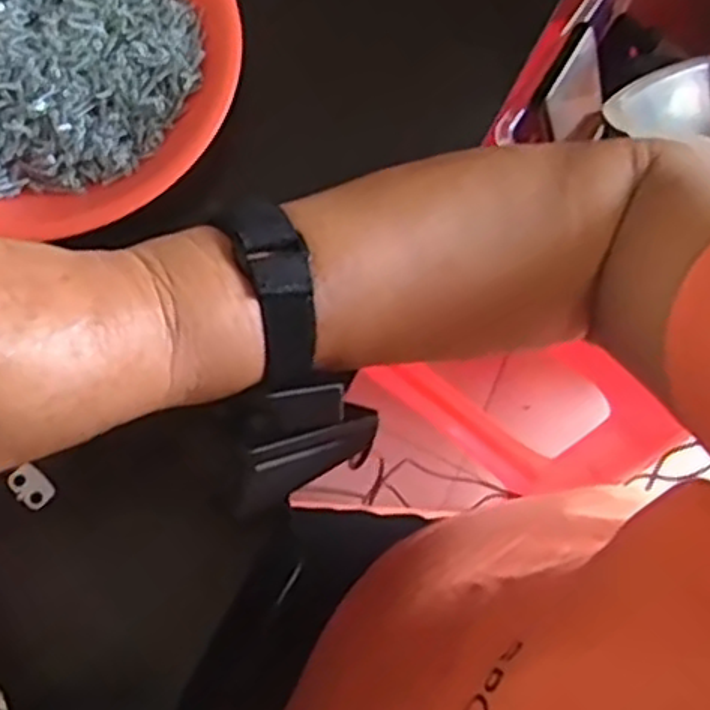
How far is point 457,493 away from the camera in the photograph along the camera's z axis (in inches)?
37.41

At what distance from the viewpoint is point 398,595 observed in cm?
43.3

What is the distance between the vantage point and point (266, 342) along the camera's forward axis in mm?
287

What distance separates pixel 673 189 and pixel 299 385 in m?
0.15

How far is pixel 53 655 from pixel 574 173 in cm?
29.8

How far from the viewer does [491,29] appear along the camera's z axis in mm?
736

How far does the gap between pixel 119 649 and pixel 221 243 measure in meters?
0.21

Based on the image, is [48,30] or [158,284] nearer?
[158,284]

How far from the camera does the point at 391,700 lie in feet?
1.29

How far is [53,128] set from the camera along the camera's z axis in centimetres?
36.8

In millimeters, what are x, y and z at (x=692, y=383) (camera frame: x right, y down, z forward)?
(107, 6, 296)

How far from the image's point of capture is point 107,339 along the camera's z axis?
0.830 ft

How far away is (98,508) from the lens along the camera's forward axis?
398 millimetres

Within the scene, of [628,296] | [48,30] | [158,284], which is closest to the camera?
[158,284]

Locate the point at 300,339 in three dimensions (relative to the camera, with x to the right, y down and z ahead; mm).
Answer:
(-21, -7, 299)

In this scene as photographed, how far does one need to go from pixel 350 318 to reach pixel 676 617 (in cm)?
13.1

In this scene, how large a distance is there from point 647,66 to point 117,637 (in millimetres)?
631

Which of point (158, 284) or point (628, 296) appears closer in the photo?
point (158, 284)

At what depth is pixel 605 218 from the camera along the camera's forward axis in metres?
0.33

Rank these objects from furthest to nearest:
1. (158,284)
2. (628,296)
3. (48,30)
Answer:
1. (48,30)
2. (628,296)
3. (158,284)

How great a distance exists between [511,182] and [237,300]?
4.51 inches

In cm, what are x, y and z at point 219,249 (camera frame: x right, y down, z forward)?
(-4.8, -3.7, 28.6)
